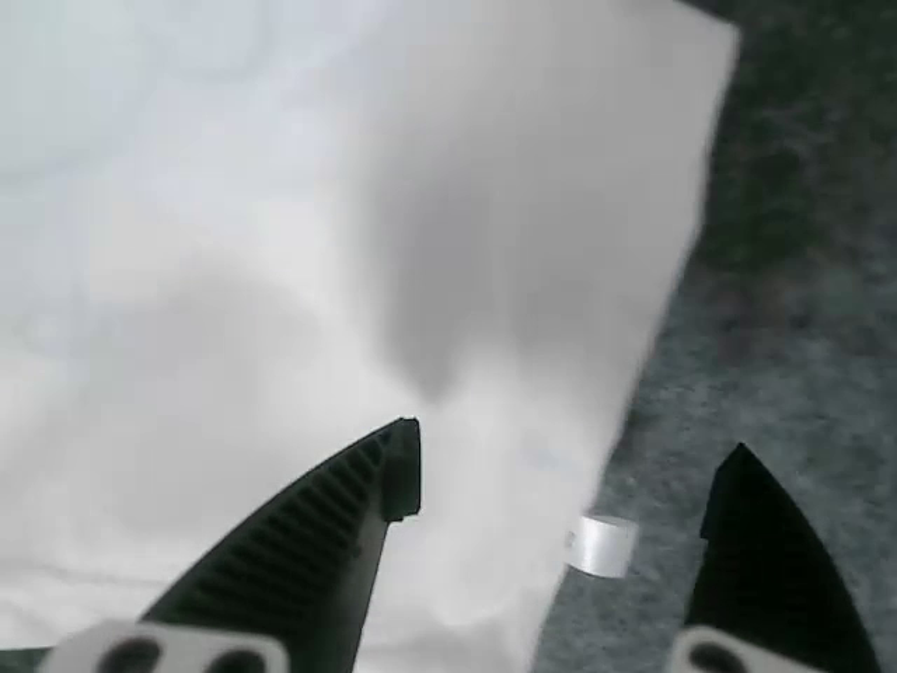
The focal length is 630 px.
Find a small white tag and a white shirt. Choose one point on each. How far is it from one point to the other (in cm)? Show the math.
Small white tag: at (603, 544), depth ~ 15.5 cm
White shirt: at (324, 239), depth ~ 14.4 cm
Gap across the image ~ 9.9 cm
Depth gap = 15.5 - 14.4 = 1.1 cm
Distance = sqrt(gap across the image**2 + depth gap**2) = sqrt(9.9**2 + 1.1**2) = 10.0 cm
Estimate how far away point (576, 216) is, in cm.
13.5
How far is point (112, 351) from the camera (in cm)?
16.1
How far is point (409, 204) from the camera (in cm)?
13.9
